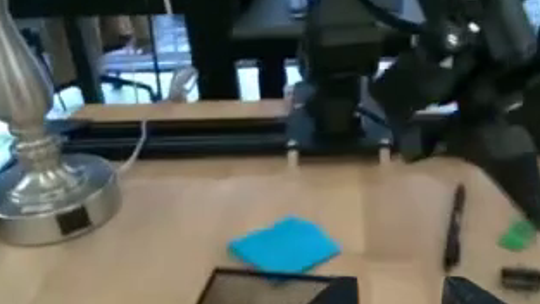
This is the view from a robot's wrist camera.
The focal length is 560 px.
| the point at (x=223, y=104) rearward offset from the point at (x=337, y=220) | 289 millimetres |
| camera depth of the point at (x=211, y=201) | 600 millimetres |
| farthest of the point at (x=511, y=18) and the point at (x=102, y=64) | The point at (x=102, y=64) |
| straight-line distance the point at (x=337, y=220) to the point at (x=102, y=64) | 2404 millimetres |
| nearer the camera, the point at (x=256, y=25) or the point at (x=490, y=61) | The point at (x=490, y=61) |
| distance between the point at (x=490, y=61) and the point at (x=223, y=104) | 559 millimetres |
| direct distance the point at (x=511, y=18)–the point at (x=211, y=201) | 372 millimetres |
